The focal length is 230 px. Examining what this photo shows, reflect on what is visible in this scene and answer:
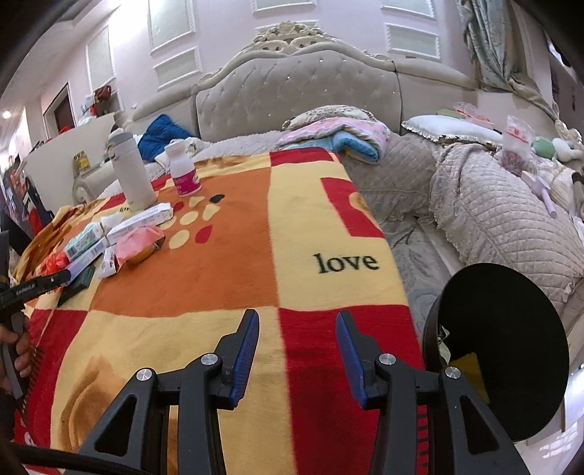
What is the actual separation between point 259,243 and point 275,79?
4.795ft

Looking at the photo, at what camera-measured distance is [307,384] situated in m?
0.118

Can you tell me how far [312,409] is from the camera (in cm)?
10.6

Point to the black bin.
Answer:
(500, 346)

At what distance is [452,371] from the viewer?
0.206ft

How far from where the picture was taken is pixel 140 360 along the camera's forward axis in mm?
143

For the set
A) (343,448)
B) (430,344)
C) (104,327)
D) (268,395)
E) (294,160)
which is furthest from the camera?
(294,160)

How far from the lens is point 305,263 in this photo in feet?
0.666

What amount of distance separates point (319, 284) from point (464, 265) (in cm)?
89.6

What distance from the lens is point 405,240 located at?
0.969 m

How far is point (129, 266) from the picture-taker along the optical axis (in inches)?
9.61

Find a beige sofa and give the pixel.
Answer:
[492,211]

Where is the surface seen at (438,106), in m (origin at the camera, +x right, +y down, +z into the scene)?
(1.073, -1.136, 1.112)

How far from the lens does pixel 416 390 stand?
0.063 metres

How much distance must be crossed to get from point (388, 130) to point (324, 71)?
658mm

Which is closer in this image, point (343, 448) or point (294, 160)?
point (343, 448)

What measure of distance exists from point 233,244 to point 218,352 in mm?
166

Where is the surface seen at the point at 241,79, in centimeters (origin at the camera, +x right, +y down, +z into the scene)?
(-35.1, -122.4, 114.3)

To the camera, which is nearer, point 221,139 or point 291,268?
point 291,268
